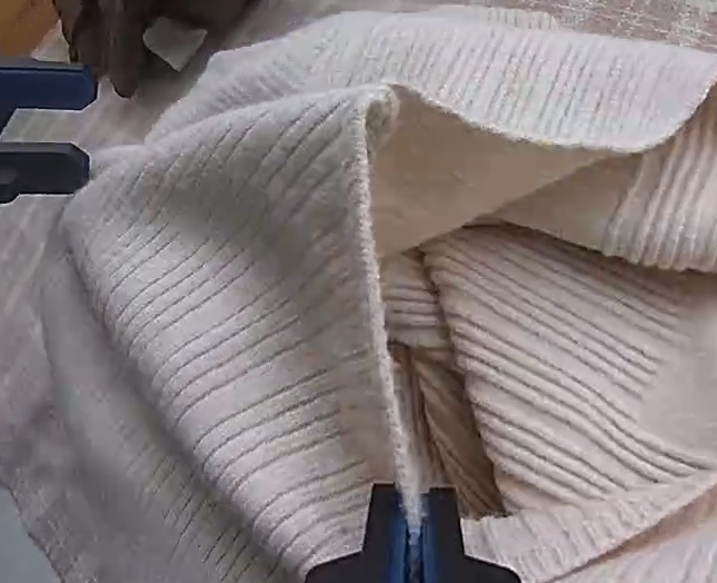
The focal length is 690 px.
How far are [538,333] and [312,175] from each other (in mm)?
64

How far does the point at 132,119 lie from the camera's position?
0.395m

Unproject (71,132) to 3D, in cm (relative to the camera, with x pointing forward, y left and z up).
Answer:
(43.3, 19.8, 10.9)

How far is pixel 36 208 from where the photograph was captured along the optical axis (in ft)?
1.364

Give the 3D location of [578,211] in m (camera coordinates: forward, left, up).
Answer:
(0.155, -0.052, 0.019)

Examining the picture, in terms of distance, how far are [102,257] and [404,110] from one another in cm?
8.5

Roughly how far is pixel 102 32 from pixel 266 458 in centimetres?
34.7

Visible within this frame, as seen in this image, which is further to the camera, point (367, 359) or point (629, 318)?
point (629, 318)

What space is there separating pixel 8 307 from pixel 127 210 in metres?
0.270

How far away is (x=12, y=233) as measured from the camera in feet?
1.381

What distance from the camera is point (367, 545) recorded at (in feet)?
0.331

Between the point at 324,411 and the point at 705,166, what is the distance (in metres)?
0.107

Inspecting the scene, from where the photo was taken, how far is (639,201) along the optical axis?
0.151 m

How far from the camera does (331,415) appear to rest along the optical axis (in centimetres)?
12.9

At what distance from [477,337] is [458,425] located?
0.022 meters

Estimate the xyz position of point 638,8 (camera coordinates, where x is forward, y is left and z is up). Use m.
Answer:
(0.242, -0.110, 0.115)

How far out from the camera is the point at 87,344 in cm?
17.4

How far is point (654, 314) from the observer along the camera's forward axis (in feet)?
0.517

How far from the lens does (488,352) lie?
0.155 metres
